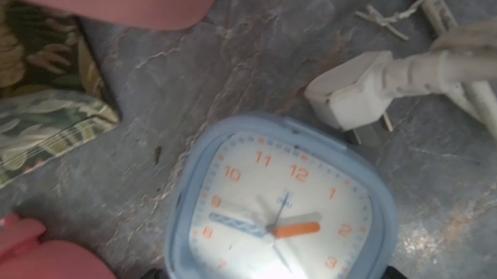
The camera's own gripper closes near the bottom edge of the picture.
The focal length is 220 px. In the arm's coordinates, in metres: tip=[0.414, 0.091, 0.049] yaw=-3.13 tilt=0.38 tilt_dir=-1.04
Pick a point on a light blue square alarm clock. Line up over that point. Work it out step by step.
Light blue square alarm clock: at (248, 267)
Spot straight below the gripper: (274, 274)
Offset right in the image ~ -0.012 m
Offset up in the image ~ 0.001 m
Image right, in the arm's axes = (cos(yaw), sin(yaw)) = (cos(-3.13), sin(-3.13)) = (-1.000, -0.012)
Image up, in the arm's axes = (-sin(yaw), cos(yaw)) = (0.012, -1.000)
Move = offset right * image right + offset up * image up = -0.012 * (-1.000, -0.012) + 0.001 * (0.012, -1.000) = (0.012, -0.001) m
Target = tip + move = (0.414, 0.091) + (0.012, -0.001) = (0.426, 0.090) m
Distance to move = sqrt(0.012**2 + (-0.001)**2) = 0.012 m
Lined up to begin with (within 0.02 m)? 0.012 < 0.02, so yes
